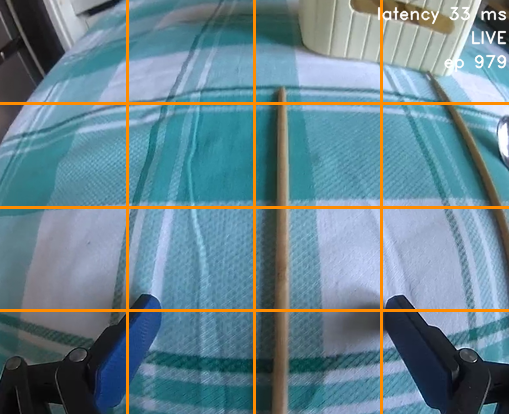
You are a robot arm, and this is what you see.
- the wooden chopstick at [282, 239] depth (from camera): 12.2 cm.
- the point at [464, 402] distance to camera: 3.7 cm.
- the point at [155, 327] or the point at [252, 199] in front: The point at [155, 327].
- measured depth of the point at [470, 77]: 20.1 cm.
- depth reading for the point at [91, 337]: 10.3 cm.
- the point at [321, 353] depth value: 9.7 cm.
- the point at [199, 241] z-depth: 12.6 cm.
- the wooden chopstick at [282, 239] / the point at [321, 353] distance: 5.4 cm.
